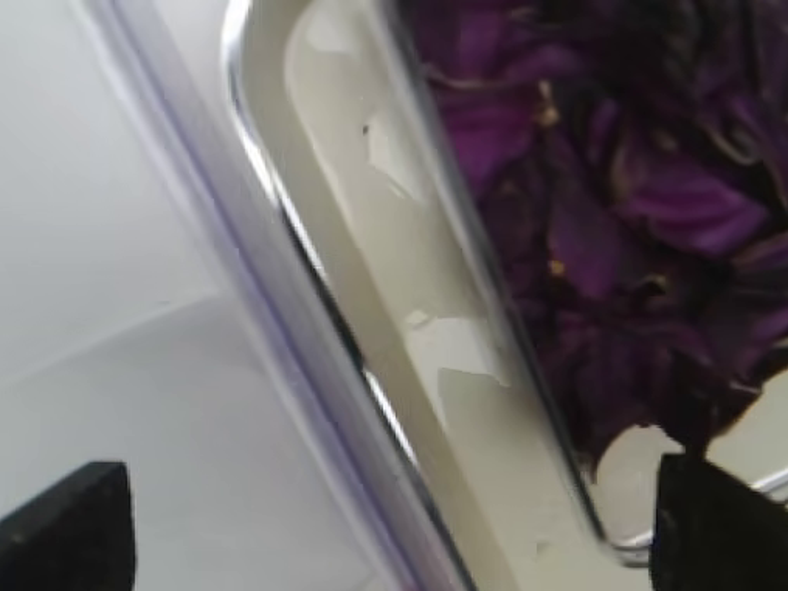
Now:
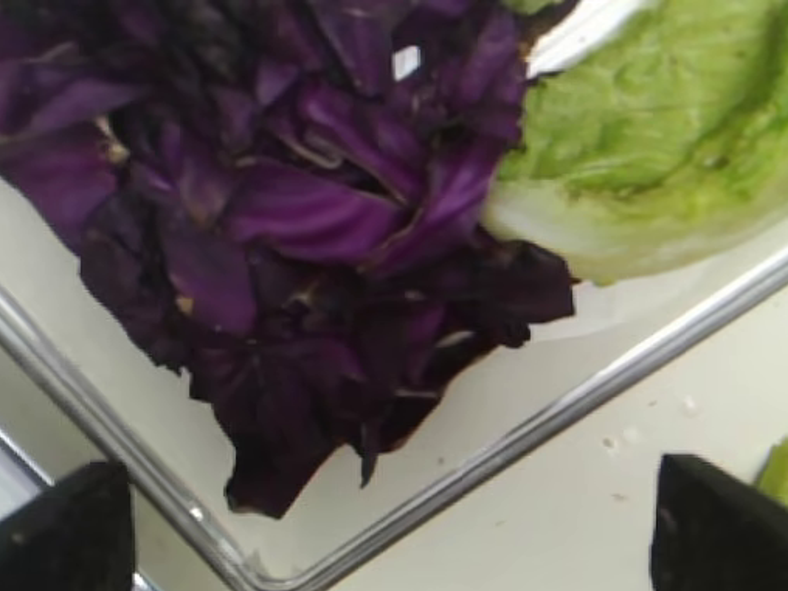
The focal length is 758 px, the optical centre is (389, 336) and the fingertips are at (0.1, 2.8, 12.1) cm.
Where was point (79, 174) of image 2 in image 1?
[506, 130]
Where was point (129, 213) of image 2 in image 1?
[539, 174]
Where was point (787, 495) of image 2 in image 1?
out of view
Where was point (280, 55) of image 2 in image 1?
[719, 55]
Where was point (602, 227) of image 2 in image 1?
out of view
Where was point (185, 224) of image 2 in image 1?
[578, 194]
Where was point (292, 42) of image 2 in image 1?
[731, 46]
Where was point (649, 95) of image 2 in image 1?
out of view
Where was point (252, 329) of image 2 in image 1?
[605, 301]
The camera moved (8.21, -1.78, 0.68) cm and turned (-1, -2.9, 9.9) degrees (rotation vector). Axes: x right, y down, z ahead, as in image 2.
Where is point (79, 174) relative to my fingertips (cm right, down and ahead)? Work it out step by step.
Same point in image 1: (506, 130)
Lens distortion: small
Corrected for the turn = (506, 130) rotated by (1, 2.9, -9.9) degrees = (507, 93)
Parallax in x = 507 - 79 = 428 px
Pixels from centre = 507 - 389 = 118 px
Depth = (focal length × move right - pixels from centre × move ahead) / parallax = (758 × 8.21 - 118 × 0.68) / 428 = (6223.18 - 80.24) / 428 = 6142.94 / 428 = 14.4 cm
Right of the camera = (x - centre x) × depth / focal length = (79 - 389) × 14.4 / 758 = -5.9 cm
Down from the camera = (y - centre y) × depth / focal length = (174 - 336) × 14.4 / 758 = -3.1 cm
From the fingertips = (right, down, depth) - fingertips = (-5.9, -3.1, 14.4) - (0.1, 2.8, 12.1) = (-6.0, -5.9, 2.3) cm
Would the fingertips close on that exact spot? no
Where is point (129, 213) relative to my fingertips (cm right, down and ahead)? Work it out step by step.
Same point in image 1: (539, 174)
Lens distortion: small
Corrected for the turn = (539, 174) rotated by (1, 2.9, -9.9) degrees = (548, 131)
Parallax in x = 548 - 129 = 419 px
Pixels from centre = 548 - 389 = 159 px
Depth = (focal length × move right - pixels from centre × move ahead) / parallax = (758 × 8.21 - 159 × 0.68) / 419 = (6223.18 - 108.12) / 419 = 6115.06 / 419 = 14.6 cm
Right of the camera = (x - centre x) × depth / focal length = (129 - 389) × 14.6 / 758 = -5.0 cm
Down from the camera = (y - centre y) × depth / focal length = (213 - 336) × 14.6 / 758 = -2.4 cm
From the fingertips = (right, down, depth) - fingertips = (-5.0, -2.4, 14.6) - (0.1, 2.8, 12.1) = (-5.1, -5.2, 2.5) cm
Would the fingertips close on that exact spot? no
